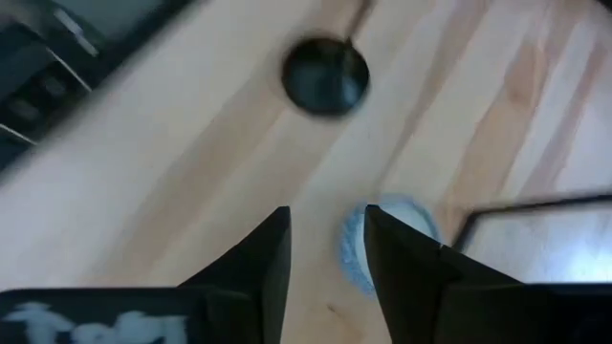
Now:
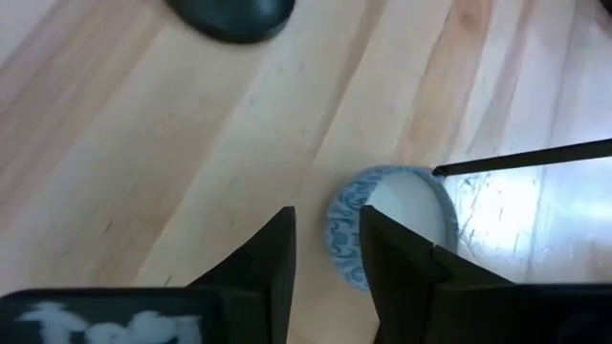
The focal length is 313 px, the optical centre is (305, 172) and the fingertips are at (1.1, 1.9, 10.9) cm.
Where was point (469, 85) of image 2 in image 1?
[513, 154]
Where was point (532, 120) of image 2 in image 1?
[588, 184]
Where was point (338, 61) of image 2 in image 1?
[397, 131]
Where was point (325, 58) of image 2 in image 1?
[388, 128]
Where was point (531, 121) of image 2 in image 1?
[587, 185]
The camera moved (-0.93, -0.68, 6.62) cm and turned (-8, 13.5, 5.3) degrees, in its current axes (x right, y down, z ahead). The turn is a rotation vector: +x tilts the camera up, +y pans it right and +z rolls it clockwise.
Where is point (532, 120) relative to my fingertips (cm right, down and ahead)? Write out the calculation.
In image 1: (588, 184)
Lens distortion: small
Without the rotation = (588, 184) rotated by (8, -13.5, -5.3) degrees = (476, 122)
Parallax in x = 476 − 532 = -56 px
Pixels from centre = 476 − 305 = 171 px
Depth = (focal length × move right − pixels from centre × move ahead) ÷ parallax = (313 × (-0.93) − 171 × 6.62) ÷ (-56) = (-291.09 − 1132.02) ÷ (-56) = -1423.11 ÷ (-56) = 25.4 cm
Right of the camera ≈ 18.7 cm
Down from the camera ≈ -4.2 cm
Offset = (right, down, depth) − fingertips = (18.7, -4.2, 25.4) − (1.1, 1.9, 10.9) = (17.6, -6.1, 14.5) cm
Between the fingers? no
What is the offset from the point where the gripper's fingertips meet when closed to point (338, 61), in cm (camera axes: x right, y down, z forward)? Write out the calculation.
In image 1: (397, 131)
Lens distortion: small
Without the rotation = (397, 131) rotated by (8, -13.5, -5.3) degrees = (316, 83)
Parallax in x = 316 − 338 = -22 px
Pixels from centre = 316 − 305 = 11 px
Depth = (focal length × move right − pixels from centre × move ahead) ÷ parallax = (313 × (-0.93) − 11 × 6.62) ÷ (-22) = (-291.09 − 72.82) ÷ (-22) = -363.91 ÷ (-22) = 16.5 cm
Right of the camera = (x − centre x) × depth ÷ focal length = (338 − 305) × 16.5 ÷ 313 = 1.7 cm
Down from the camera = (y − centre y) × depth ÷ focal length = (61 − 172) × 16.5 ÷ 313 = -5.9 cm
Offset = (right, down, depth) − fingertips = (1.7, -5.9, 16.5) − (1.1, 1.9, 10.9) = (0.6, -7.8, 5.6) cm
Between the fingers? no
